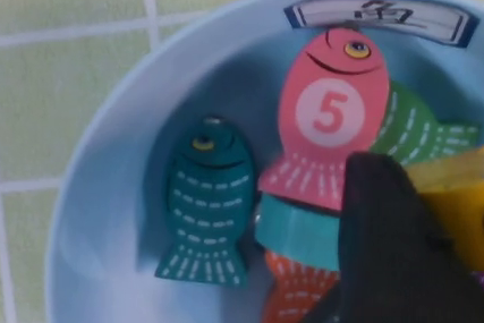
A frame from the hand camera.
Question: Of the pink fish at (329,117) and the teal fish at (207,201), how many sit further left in the photo than the teal fish at (207,201): one or none? Format: JSON
Answer: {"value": "none"}

Question: Sweeping your eyes across this photo in one direction, from which side, left or right, should you start so that the teal fish at (207,201) is seen before the pink fish at (329,117)? Format: JSON
Answer: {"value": "left"}

Question: After spinning the image a full circle, would the bowl at (120,156) lie left or right of centre? Format: JSON
Answer: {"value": "left"}

Question: Would lifting the bowl at (120,156) straight up in the picture leave it on the right side of the image? Format: JSON
Answer: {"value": "no"}

